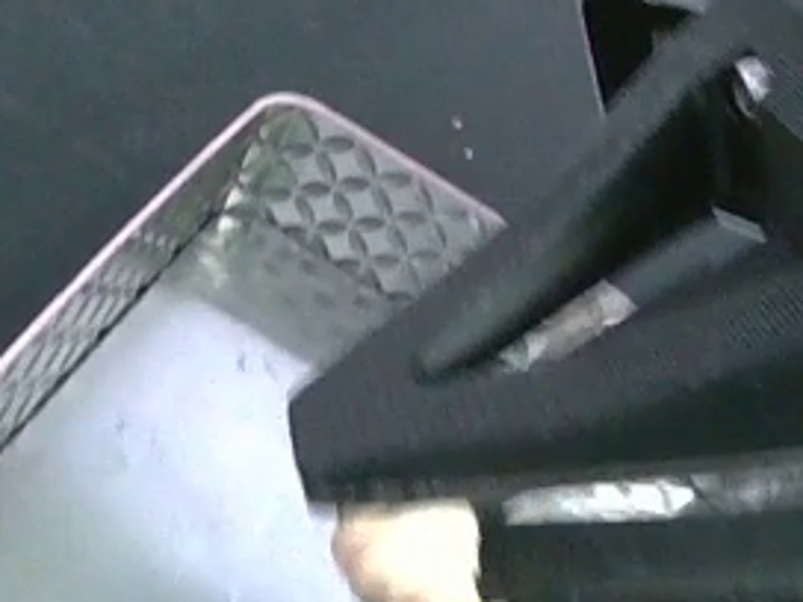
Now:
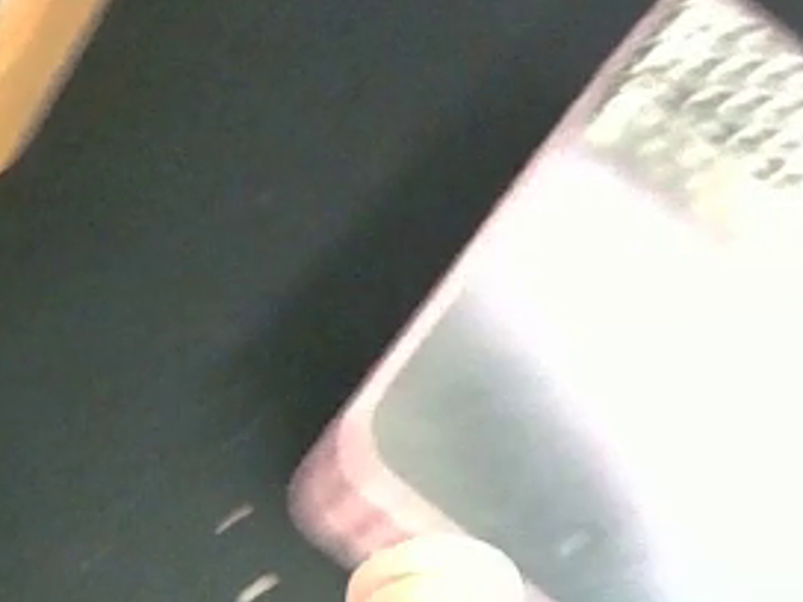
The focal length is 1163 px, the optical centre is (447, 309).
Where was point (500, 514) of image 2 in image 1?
out of view
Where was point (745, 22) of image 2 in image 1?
[337, 138]
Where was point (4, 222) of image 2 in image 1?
out of view
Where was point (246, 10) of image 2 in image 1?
out of view
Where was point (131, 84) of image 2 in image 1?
out of view
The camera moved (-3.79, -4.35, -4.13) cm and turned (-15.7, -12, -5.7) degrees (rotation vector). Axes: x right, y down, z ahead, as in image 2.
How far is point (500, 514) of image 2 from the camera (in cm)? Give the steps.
Same point in image 1: out of view, so can't triangulate
Depth ≈ 28.8 cm
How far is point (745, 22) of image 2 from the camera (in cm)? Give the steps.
Same point in image 1: (337, 138)
Lens distortion: small
With the camera's turn undone = (337, 138) rotated by (15.7, 12, 5.7) degrees = (620, -211)
Parallax in y = -211 - 22 = -233 px
Pixels from centre = -211 - 309 = -520 px
Depth = (focal length · move down - pixels from centre · move ahead) / parallax = (1163 · (-4.35) - (-520) · (-4.13)) / (-233) = (-5059.05 - 2147.6) / (-233) = -7206.65 / (-233) = 30.9 cm
